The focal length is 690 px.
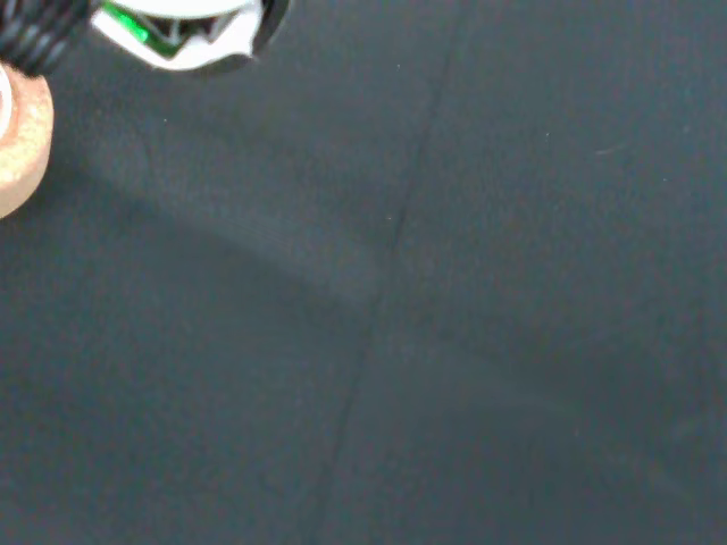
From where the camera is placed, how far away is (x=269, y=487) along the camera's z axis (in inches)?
11.39

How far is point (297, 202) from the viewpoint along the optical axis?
0.335 metres

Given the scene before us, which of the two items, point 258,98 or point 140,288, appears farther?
point 258,98

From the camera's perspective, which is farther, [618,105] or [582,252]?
[618,105]

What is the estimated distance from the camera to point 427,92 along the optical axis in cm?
39.5

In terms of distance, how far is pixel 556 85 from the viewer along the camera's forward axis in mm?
449

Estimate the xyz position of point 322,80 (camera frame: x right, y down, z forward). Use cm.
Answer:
(-2.3, -10.1, 36.3)

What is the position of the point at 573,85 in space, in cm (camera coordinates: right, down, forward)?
(13.5, -12.3, 45.7)

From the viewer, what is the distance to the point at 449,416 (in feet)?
1.115

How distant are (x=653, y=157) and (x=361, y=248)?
244mm

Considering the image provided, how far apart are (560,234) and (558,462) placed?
13.2 cm

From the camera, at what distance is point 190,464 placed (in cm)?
27.7

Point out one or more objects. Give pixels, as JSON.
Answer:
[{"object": "cork ring", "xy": [21, 142]}]

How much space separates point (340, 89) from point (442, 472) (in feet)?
0.663

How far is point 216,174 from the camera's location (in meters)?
0.319

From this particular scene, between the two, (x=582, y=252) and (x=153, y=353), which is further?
(x=582, y=252)

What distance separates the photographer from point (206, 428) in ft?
0.933

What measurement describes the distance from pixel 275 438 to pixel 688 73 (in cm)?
42.2
